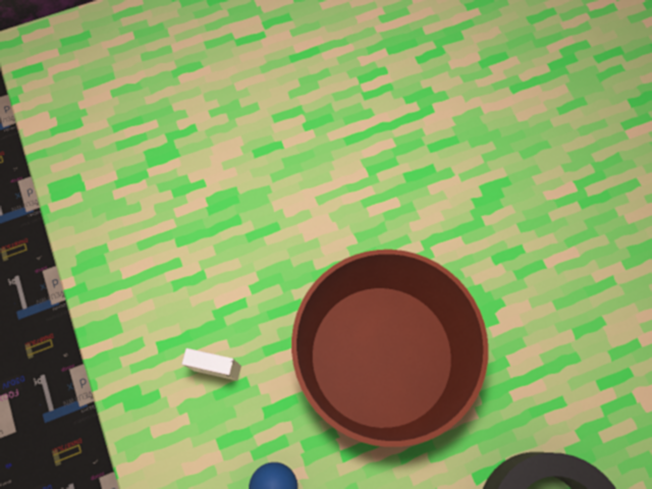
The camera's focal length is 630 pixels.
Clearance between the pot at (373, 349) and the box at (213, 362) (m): 0.054
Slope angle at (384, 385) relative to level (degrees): 0
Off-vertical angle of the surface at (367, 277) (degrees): 10
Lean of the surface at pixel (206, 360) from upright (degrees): 90
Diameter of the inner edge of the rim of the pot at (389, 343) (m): 0.154
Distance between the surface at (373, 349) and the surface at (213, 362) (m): 0.151
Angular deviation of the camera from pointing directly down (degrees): 17
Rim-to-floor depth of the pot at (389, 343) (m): 0.079
